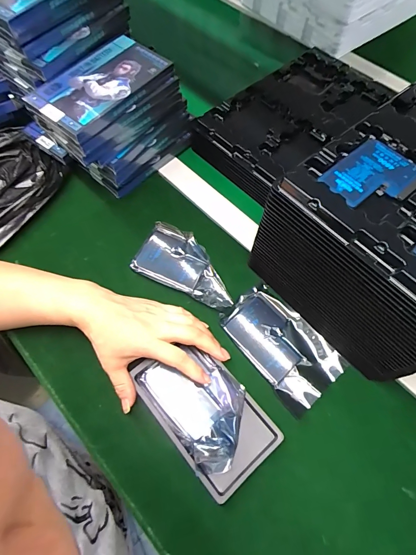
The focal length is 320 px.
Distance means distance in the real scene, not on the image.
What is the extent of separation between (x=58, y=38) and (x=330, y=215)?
0.392m

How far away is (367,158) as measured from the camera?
0.315 metres

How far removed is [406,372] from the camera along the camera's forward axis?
331mm

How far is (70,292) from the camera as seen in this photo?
0.360 meters

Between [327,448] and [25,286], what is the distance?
0.373 metres

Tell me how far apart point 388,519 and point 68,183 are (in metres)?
0.571

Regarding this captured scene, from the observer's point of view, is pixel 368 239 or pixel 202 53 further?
pixel 202 53

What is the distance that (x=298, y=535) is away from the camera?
30.8 cm

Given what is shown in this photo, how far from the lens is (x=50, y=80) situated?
394 millimetres

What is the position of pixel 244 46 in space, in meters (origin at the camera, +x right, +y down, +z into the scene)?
(0.094, -0.593, 0.828)

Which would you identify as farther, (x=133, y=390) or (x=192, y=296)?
(x=192, y=296)

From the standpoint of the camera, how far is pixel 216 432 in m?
0.341

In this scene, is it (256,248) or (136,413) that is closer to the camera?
(136,413)

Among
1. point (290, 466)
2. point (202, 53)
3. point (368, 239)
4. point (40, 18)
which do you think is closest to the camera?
point (368, 239)

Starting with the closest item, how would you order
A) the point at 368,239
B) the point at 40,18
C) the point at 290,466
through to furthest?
1. the point at 368,239
2. the point at 290,466
3. the point at 40,18

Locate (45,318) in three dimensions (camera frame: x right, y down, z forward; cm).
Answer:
(-17.7, 4.4, 35.0)

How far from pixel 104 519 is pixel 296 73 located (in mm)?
689

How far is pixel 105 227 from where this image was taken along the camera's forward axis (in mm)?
463

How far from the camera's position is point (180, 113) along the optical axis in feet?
1.589

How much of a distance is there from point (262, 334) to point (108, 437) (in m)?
0.206

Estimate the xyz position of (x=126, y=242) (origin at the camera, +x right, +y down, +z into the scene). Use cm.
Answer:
(-11.4, -4.9, 45.2)

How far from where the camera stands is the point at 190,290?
0.418 meters

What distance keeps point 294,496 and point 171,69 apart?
0.517 metres
